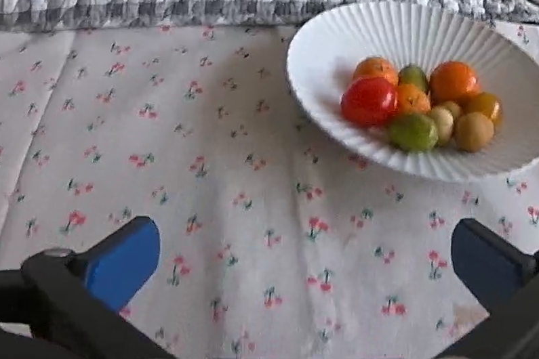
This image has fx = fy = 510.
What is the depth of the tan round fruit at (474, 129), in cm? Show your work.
True size: about 2.8 cm
Edges: (469, 152), (479, 112)
Size in pixels = sqrt((479 - 469)^2 + (152 - 112)^2) = 41 px
Depth = focal length * true size / size in pixels = 510 * 2.8 / 41 = 34.8 cm
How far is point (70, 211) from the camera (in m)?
0.29
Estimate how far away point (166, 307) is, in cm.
25.5
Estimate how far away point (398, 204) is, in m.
0.32
